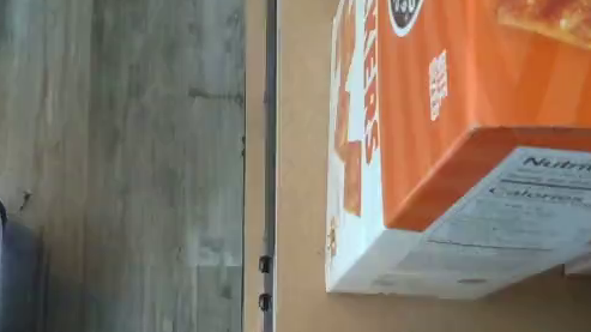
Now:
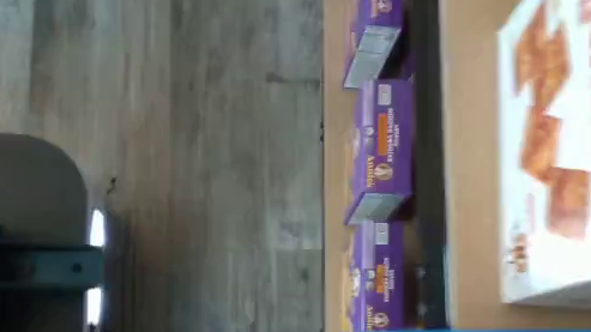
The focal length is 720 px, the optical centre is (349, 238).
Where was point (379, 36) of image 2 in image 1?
hidden
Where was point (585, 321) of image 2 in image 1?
[412, 310]
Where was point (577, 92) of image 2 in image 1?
[357, 62]
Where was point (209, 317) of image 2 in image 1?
out of view
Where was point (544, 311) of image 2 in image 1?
[370, 299]
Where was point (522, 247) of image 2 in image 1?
[333, 230]
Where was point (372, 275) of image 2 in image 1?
hidden
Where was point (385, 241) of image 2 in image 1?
hidden
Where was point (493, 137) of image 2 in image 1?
[324, 124]
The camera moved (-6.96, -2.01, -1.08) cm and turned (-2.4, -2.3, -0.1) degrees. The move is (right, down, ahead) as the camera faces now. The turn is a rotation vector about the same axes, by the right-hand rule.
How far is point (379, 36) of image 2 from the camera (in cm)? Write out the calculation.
In image 1: hidden, so can't triangulate
Depth by eye ≈ 89.0 cm
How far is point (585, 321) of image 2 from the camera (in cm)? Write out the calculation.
In image 1: (412, 310)
Lens distortion: small
With the camera's turn undone = (412, 310) rotated by (2.4, 2.3, 0.1) degrees = (441, 280)
Disparity in x = 441 − 585 = -144 px
Pixels from centre = 441 − 349 = 92 px
Depth = (focal length × move right − pixels from centre × move ahead) ÷ disparity = (720 × (-6.96) − 92 × (-1.08)) ÷ (-144) = (-5011.2 − (-99.36)) ÷ (-144) = -4911.84 ÷ (-144) = 34.1 cm
